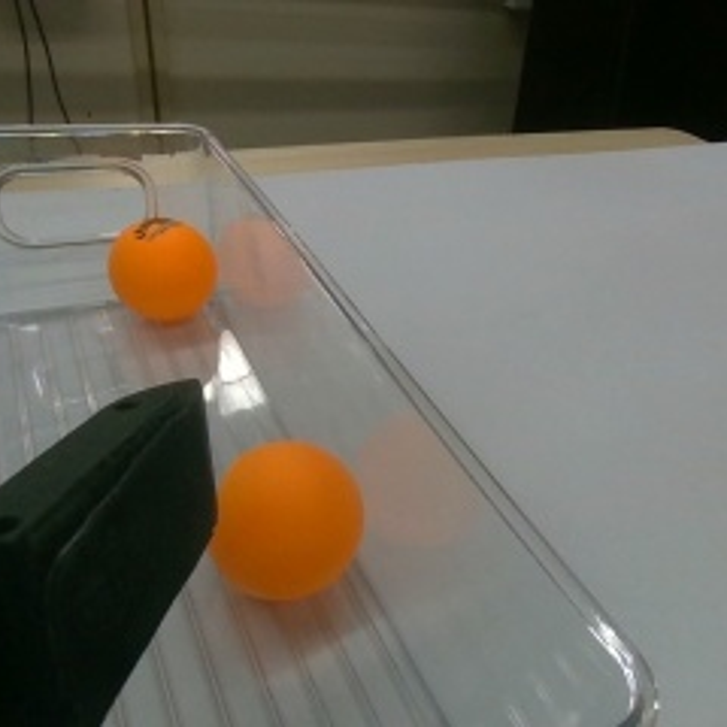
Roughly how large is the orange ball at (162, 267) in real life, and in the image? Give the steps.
Physical size ≈ 3.8 cm
Opposite edges: (139, 314), (184, 225)
Size in the image = √((184 − 139)² + (314 − 225)²) = 100 px
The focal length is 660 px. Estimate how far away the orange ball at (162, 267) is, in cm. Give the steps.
Distance from the camera = focal length × physical size / size in the image = 660 × 3.8 / 100 = 25.1 cm
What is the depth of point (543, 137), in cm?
62.6
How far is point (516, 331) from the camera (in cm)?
30.7
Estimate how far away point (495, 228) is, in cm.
39.5
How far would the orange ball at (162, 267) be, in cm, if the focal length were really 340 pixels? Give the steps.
Distance from the camera = focal length × physical size / size in the image = 340 × 3.8 / 100 = 12.9 cm
